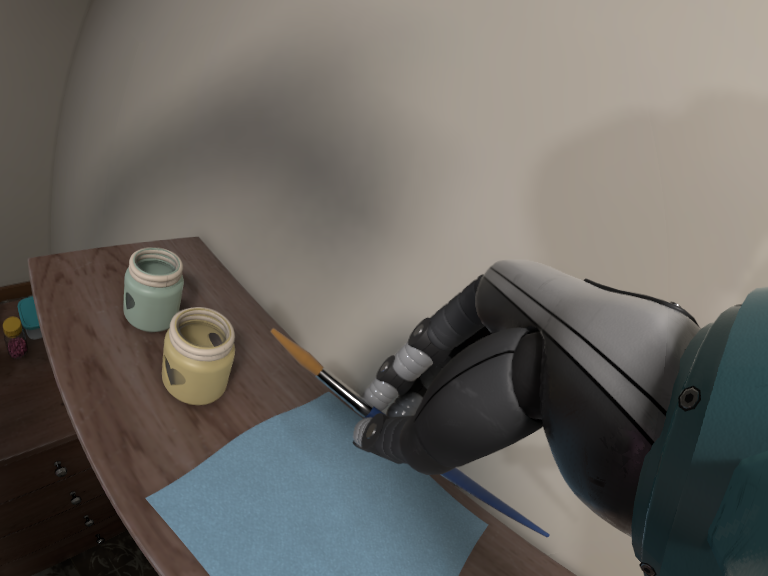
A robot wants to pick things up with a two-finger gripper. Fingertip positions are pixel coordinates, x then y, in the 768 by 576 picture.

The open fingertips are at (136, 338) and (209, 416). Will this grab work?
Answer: No

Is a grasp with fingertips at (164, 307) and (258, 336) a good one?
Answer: No

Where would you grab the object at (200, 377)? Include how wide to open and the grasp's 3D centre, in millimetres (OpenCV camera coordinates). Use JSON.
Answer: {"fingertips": [[150, 348], [244, 368]], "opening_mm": 78, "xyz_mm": [-146, 55, 253]}

